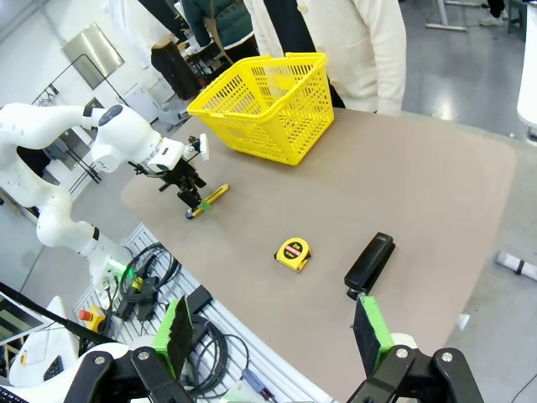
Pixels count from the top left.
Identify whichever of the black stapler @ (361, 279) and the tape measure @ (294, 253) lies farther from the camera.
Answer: The tape measure
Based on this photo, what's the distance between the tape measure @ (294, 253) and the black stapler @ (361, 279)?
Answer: 0.153m
